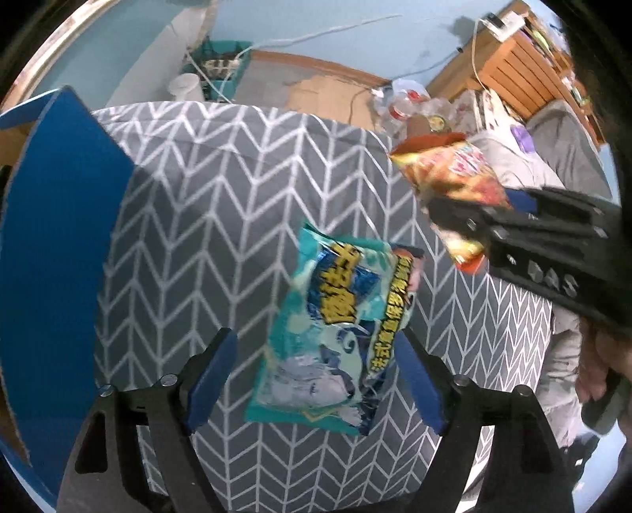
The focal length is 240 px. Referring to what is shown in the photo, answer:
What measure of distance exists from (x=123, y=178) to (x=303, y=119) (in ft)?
0.525

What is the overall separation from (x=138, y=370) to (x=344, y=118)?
116.3 centimetres

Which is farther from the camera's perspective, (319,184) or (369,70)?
(369,70)

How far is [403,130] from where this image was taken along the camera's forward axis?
91.0cm

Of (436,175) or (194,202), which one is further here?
(194,202)

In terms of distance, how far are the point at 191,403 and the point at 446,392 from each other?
84 mm

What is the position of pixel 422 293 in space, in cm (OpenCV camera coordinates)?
(9.3, 2.3, 19.5)

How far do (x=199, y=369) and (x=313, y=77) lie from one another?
52.13 inches

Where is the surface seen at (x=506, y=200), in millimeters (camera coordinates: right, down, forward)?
(124, -42, 115)

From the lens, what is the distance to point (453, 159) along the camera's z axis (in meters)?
0.120

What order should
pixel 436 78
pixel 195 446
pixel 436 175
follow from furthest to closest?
pixel 436 78, pixel 195 446, pixel 436 175

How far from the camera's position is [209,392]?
7.5 centimetres

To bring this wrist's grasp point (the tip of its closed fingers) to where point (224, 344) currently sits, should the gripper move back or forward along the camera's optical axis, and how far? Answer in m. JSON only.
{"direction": "back", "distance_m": 0.036}

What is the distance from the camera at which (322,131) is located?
7.33 inches

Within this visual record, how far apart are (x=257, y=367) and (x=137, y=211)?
154mm

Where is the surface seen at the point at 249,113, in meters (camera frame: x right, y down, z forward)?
(-0.056, -0.132, 0.174)

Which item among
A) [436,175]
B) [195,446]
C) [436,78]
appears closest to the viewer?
[436,175]

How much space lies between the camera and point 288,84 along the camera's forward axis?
92.4cm

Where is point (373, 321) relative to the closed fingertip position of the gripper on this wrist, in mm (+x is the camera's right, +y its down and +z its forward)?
(41, 4, 30)

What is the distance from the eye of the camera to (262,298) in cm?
16.8

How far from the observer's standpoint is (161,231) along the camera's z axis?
0.155 meters

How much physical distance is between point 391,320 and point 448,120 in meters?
1.033

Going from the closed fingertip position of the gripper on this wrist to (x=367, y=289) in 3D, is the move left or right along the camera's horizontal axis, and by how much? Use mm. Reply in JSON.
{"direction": "right", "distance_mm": 34}

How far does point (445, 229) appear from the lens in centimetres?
12.0

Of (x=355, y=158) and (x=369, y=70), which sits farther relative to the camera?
(x=369, y=70)

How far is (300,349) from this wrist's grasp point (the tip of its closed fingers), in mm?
26

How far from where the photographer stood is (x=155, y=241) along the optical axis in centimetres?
15.4
